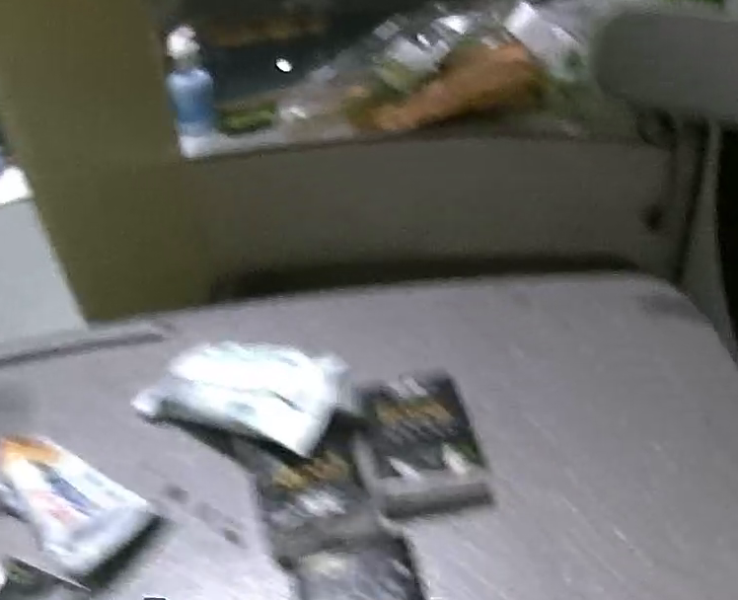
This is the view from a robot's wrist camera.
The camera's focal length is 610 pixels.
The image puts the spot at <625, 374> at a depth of 32 centimeters.
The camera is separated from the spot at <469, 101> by 86 centimeters.
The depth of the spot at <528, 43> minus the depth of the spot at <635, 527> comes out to 62 centimeters.
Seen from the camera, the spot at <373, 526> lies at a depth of 24 centimeters.
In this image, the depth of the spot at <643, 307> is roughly 37 centimeters.
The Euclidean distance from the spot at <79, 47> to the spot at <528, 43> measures 63 centimeters.
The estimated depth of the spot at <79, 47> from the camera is 54 centimeters.
